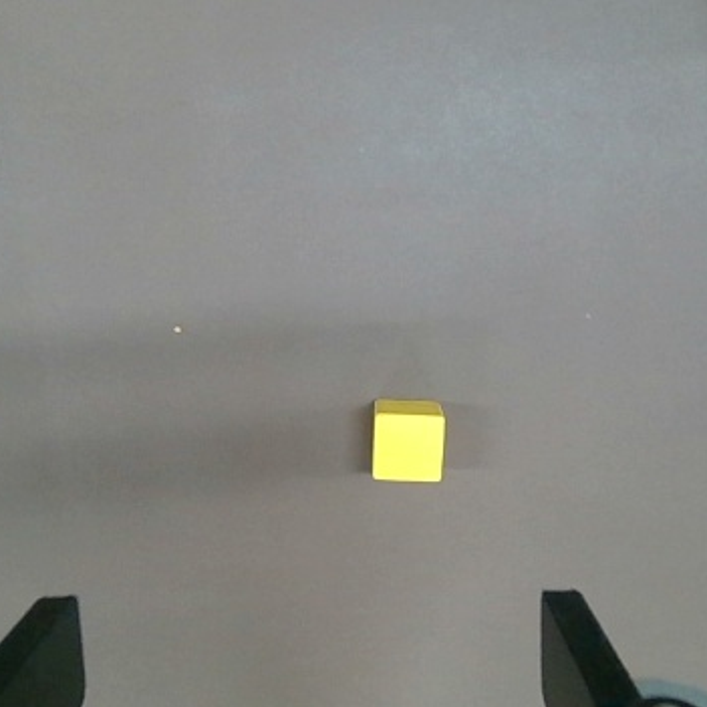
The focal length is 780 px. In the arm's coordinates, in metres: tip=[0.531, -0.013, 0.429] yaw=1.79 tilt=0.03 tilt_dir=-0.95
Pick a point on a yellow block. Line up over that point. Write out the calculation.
Yellow block: at (409, 426)
Going straight down, the gripper lands at: (361, 329)
Gap right in the image ≈ 0.034 m
Gap up in the image ≈ -0.062 m
Image right, in the arm's axes = (cos(yaw), sin(yaw)) = (cos(1.79), sin(1.79)) = (-0.217, 0.976)
Image up, in the arm's axes = (-sin(yaw), cos(yaw)) = (-0.976, -0.217)
Move = gap right · image right + gap up · image up = 0.034 · (-0.217, 0.976) + (-0.062) · (-0.976, -0.217) = (0.053, 0.047) m
Target = tip + move = (0.531, -0.013) + (0.053, 0.047) = (0.584, 0.034) m
Distance to move = √(0.053² + 0.047²) = 0.071 m
Lined up to begin with (within 0.02 m)? 0.071 ≥ 0.02, so no
